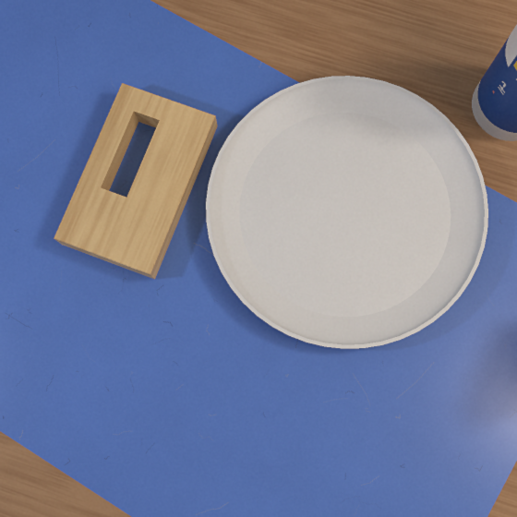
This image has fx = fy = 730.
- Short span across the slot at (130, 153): 0.7 in
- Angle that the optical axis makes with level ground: 79°
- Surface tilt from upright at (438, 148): 67°
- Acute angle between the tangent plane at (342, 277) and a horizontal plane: 0°
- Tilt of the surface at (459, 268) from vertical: 60°
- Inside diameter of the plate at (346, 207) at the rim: 6.8 in
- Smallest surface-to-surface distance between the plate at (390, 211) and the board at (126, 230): 0.4 in
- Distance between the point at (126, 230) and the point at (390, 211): 6.7 in
